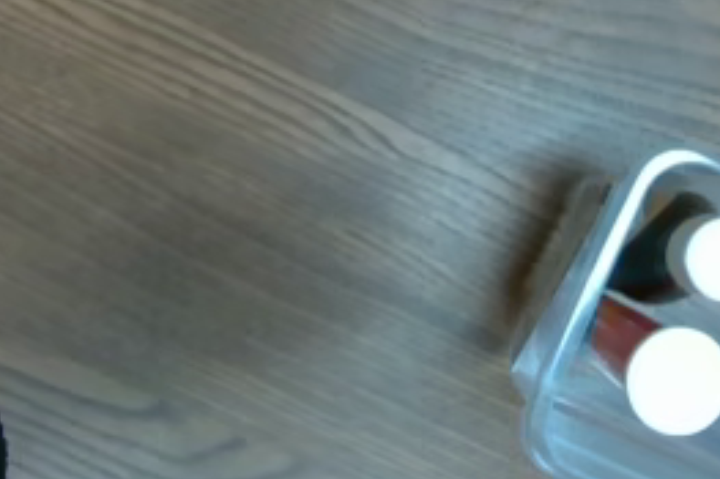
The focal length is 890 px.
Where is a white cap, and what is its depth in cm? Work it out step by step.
Location: (680, 370)
Opposite edges: (677, 327), (677, 433)
Size in the image = 433 - 327 = 106 px
True size ≈ 3.4 cm
Depth = focal length × true size / size in the image = 890 × 3.4 / 106 = 28.5 cm
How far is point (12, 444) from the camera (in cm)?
39.3
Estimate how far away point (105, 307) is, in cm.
39.9
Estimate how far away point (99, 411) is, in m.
0.40
